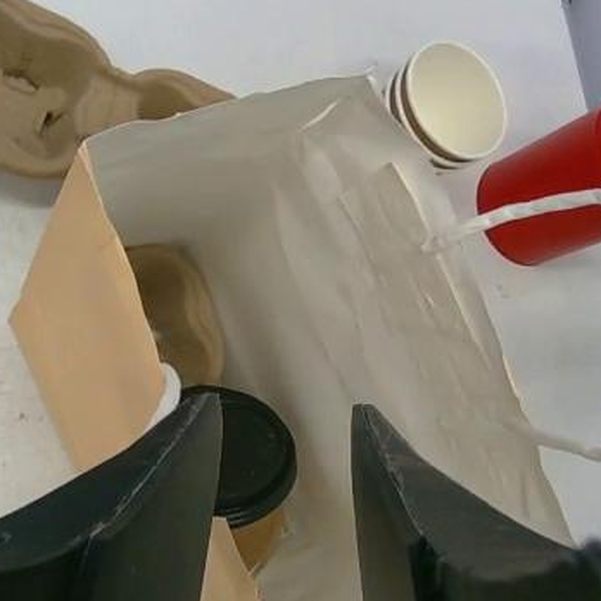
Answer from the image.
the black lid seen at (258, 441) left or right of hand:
left
